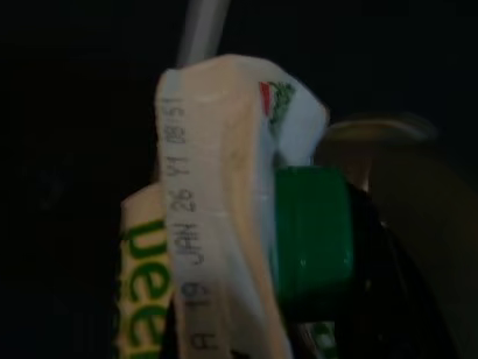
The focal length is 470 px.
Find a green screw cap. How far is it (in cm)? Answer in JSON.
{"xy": [314, 239], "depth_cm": 7.7}
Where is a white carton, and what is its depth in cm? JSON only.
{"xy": [213, 217], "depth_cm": 7.5}
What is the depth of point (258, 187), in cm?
7.8
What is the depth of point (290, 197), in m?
0.081
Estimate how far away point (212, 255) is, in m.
0.073
